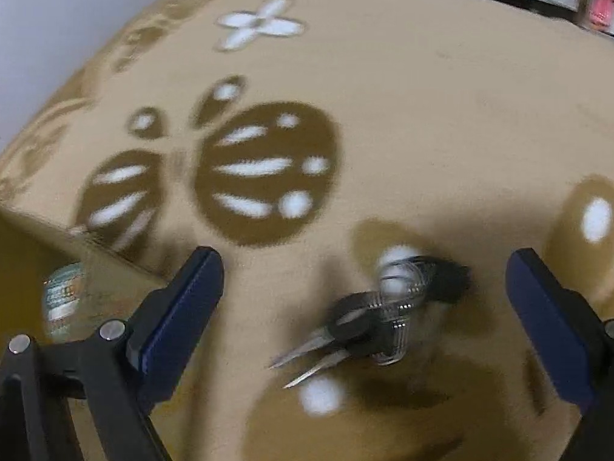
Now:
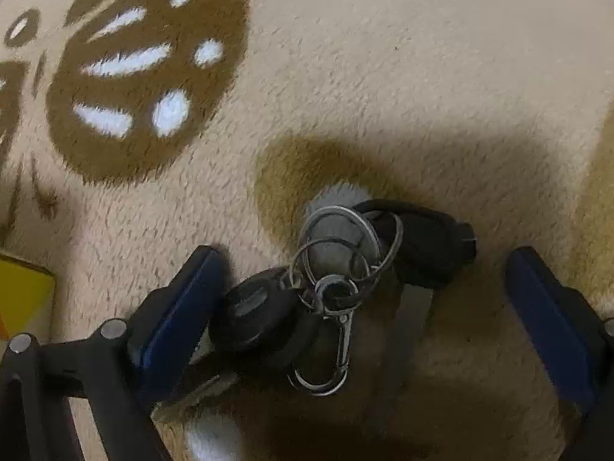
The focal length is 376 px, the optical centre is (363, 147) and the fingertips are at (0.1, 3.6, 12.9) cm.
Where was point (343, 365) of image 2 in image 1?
[400, 346]
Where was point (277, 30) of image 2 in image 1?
[360, 150]
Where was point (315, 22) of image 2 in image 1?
[384, 144]
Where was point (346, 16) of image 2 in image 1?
[403, 137]
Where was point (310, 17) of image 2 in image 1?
[380, 140]
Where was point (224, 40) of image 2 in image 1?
[326, 157]
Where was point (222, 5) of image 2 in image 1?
[321, 130]
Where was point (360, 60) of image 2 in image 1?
[413, 169]
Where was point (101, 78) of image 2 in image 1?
[237, 176]
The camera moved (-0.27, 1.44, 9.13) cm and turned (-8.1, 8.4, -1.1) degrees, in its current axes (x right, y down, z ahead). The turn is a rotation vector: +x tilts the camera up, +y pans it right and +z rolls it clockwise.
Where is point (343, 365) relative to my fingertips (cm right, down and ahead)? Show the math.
In image 1: (400, 346)
Lens distortion: too large to triangulate
Depth by eye ≈ 9.0 cm
Right of the camera ≈ -0.5 cm
Down from the camera ≈ 5.9 cm
From the fingertips = (right, down, depth) - fingertips = (-0.5, 5.9, 9.0) - (0.1, 3.6, 12.9) = (-0.6, 2.3, -3.9) cm
Between the fingers? maybe
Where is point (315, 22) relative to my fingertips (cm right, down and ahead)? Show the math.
In image 1: (384, 144)
Lens distortion: too large to triangulate
Depth by eye ≈ 14.4 cm
Right of the camera ≈ -1.9 cm
Down from the camera ≈ -5.0 cm
From the fingertips = (right, down, depth) - fingertips = (-1.9, -5.0, 14.4) - (0.1, 3.6, 12.9) = (-2.0, -8.6, 1.5) cm
Between the fingers? no
